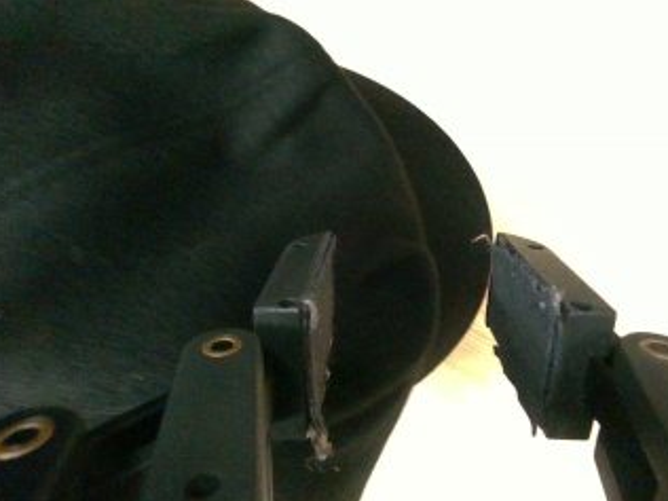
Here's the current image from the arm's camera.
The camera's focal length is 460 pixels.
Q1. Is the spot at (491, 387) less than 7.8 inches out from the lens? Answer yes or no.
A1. no

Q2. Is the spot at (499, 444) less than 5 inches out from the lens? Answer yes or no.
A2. no

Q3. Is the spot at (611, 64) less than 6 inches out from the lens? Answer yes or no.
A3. no

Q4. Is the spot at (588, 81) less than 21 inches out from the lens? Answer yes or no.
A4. yes

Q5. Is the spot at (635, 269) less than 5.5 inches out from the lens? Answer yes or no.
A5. no

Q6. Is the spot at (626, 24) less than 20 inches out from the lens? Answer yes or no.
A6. yes

